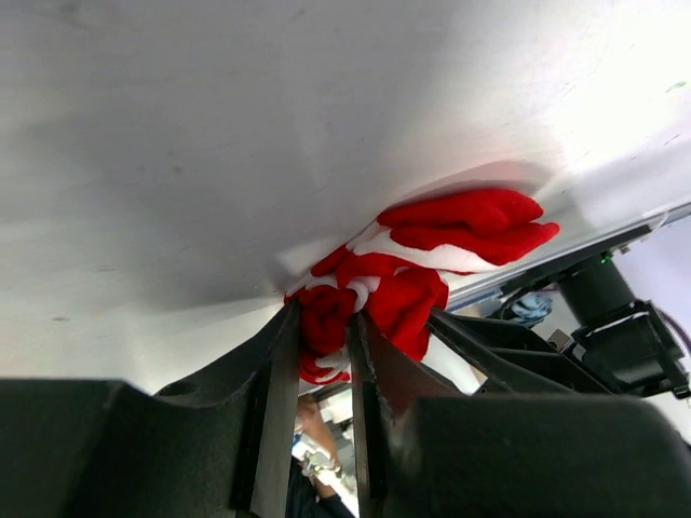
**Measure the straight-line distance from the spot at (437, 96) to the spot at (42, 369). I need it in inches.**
~5.0 in

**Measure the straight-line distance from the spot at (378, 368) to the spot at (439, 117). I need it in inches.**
~2.0 in

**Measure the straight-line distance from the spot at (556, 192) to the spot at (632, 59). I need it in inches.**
~3.6 in

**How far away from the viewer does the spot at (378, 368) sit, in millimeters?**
~89 mm

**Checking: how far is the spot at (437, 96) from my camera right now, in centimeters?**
~7.4 cm

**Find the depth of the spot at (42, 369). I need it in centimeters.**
~12.0 cm

